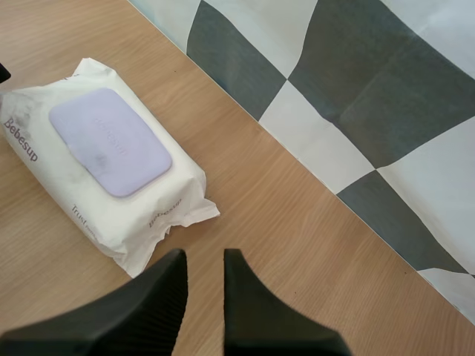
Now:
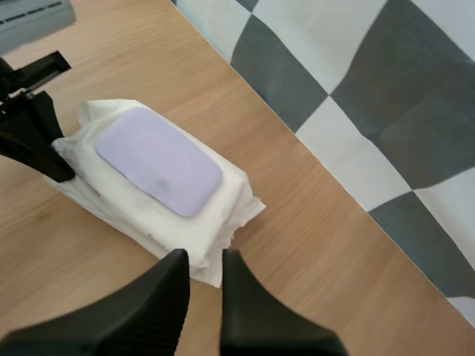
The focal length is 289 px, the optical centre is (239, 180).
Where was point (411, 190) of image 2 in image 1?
[374, 169]
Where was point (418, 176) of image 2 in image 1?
[380, 154]
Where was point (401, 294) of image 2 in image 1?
[374, 272]
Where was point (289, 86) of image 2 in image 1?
[247, 73]
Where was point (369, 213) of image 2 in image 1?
[338, 196]
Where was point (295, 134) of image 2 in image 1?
[258, 122]
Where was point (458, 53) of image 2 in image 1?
[401, 26]
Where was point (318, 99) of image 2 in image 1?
[277, 84]
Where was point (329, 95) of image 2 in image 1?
[287, 79]
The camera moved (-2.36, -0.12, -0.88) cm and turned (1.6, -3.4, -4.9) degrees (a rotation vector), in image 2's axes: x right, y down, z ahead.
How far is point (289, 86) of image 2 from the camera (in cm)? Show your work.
Same point in image 1: (247, 73)
Lens distortion: small
With the camera's turn undone = (247, 73) rotated by (-1.6, 3.4, 4.9) degrees = (273, 83)
Disparity in x = 273 − 289 = -16 px
Pixels from centre = 273 − 239 = 34 px
Depth = (focal length × move right − pixels from centre × move ahead) ÷ disparity = (289 × (-2.36) − 34 × (-0.88)) ÷ (-16) = (-682.04 − (-29.92)) ÷ (-16) = -652.12 ÷ (-16) = 40.8 cm
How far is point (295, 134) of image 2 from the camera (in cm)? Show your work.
Same point in image 1: (258, 122)
Lens distortion: small
With the camera's turn undone = (258, 122) rotated by (-1.6, 3.4, 4.9) degrees = (280, 133)
Disparity in x = 280 − 295 = -15 px
Pixels from centre = 280 − 239 = 41 px
Depth = (focal length × move right − pixels from centre × move ahead) ÷ disparity = (289 × (-2.36) − 41 × (-0.88)) ÷ (-15) = (-682.04 − (-36.08)) ÷ (-15) = -645.96 ÷ (-15) = 43.1 cm
